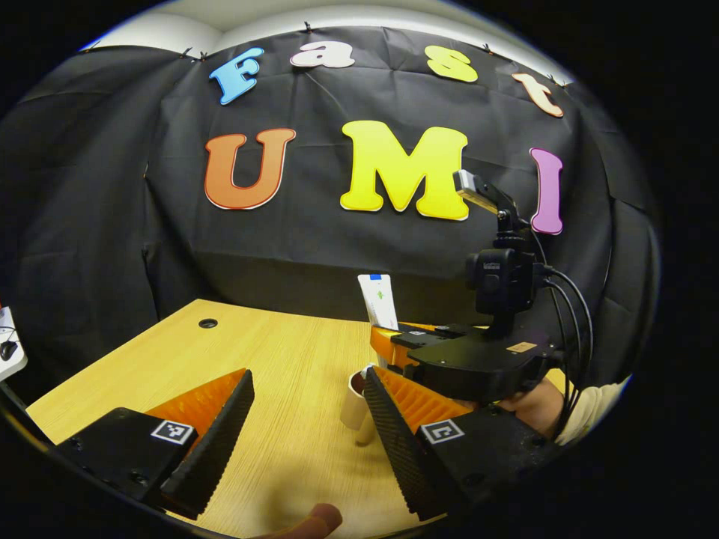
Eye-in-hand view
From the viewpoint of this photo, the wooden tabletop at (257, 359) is 40.8 cm away.
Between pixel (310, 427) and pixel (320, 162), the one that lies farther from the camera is pixel (320, 162).
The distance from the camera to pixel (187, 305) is 57.2 cm.
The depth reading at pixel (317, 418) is 29.2 cm.
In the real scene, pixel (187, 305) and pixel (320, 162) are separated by 60.6 cm, point to point.
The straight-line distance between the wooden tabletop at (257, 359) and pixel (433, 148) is 69.7 cm.
